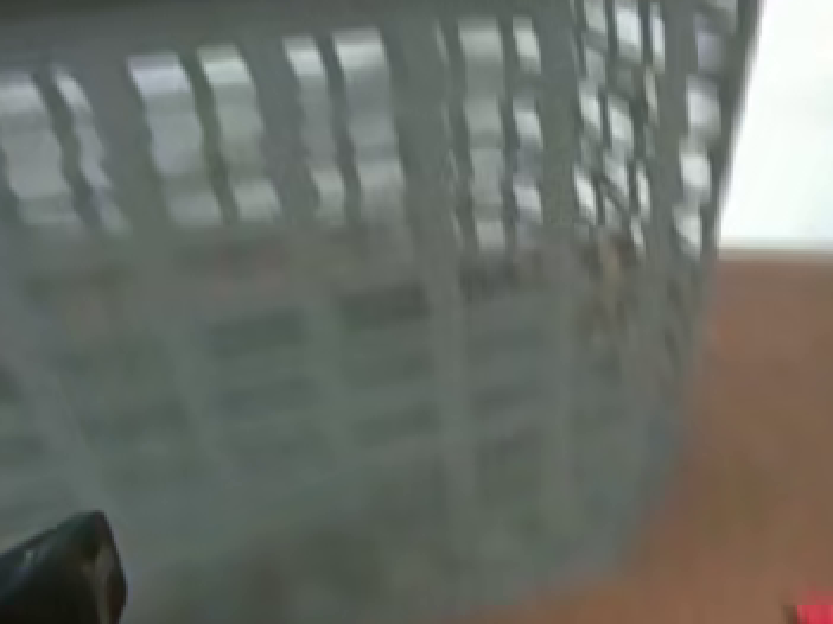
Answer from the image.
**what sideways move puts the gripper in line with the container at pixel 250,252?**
6.4 cm left

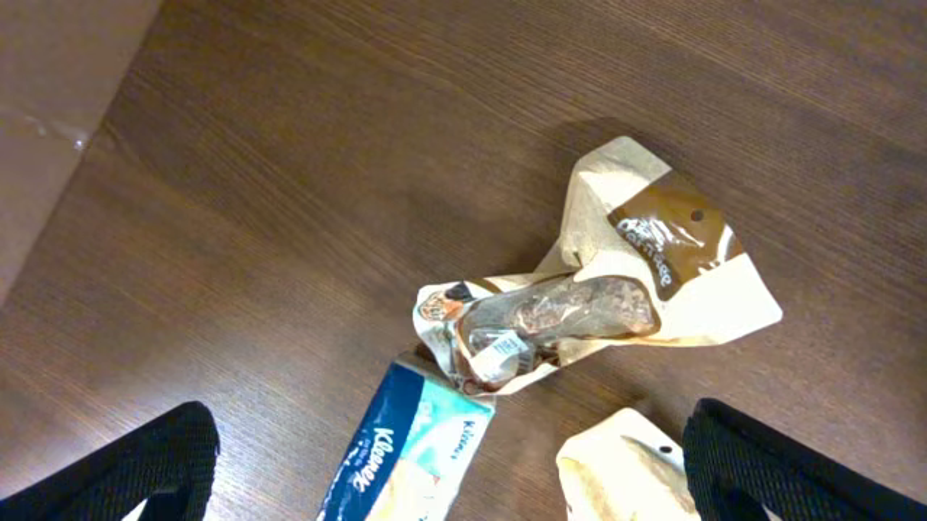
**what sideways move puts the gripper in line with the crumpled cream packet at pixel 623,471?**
10.3 cm right

